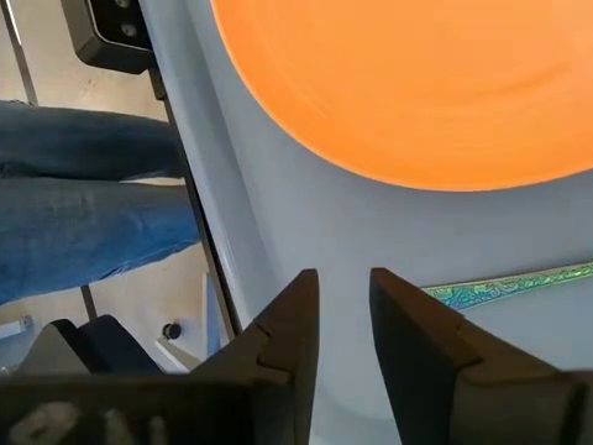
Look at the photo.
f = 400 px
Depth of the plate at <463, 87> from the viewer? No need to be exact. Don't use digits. eighteen centimetres
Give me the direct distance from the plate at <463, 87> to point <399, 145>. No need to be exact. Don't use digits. four centimetres
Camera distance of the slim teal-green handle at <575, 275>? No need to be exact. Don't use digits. seventeen centimetres
